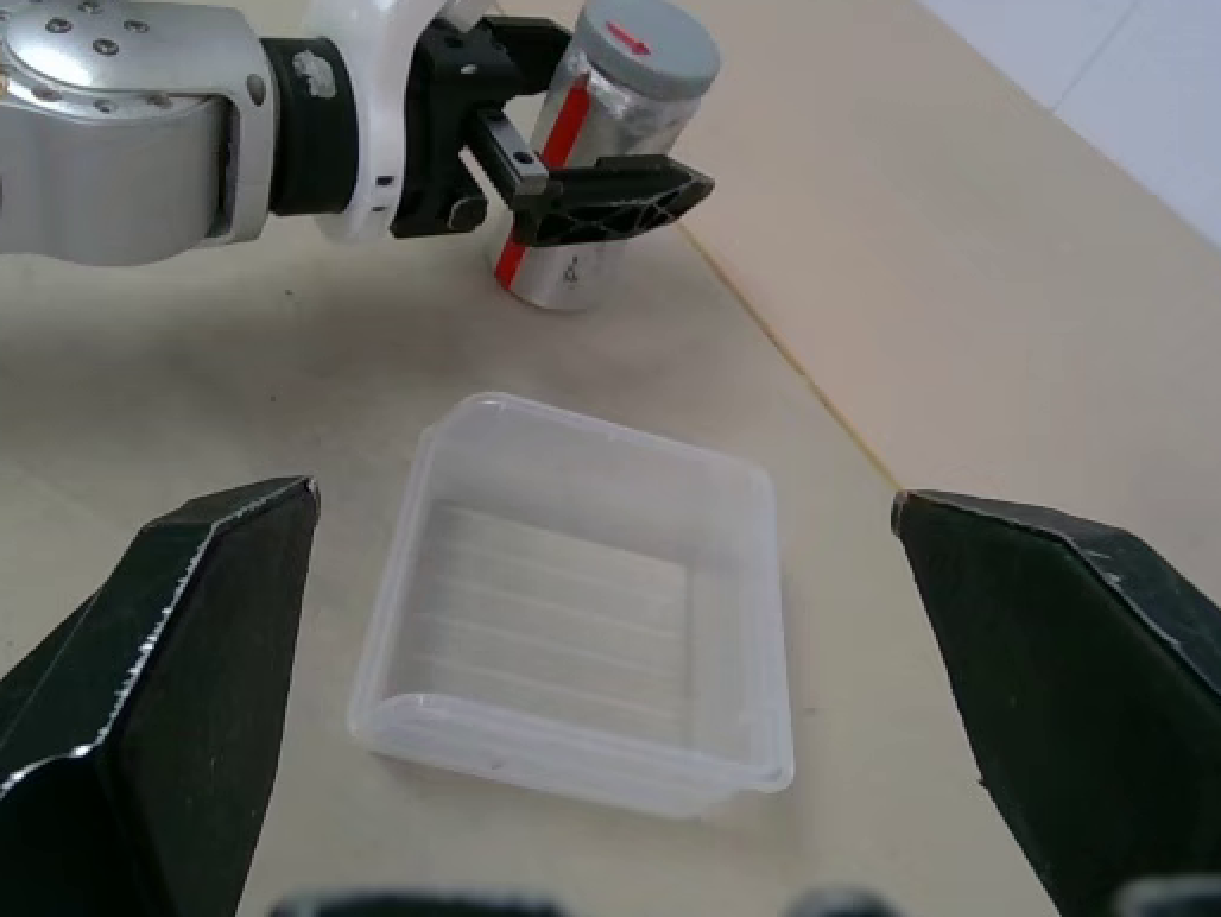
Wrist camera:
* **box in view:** True
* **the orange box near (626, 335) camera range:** Not visible
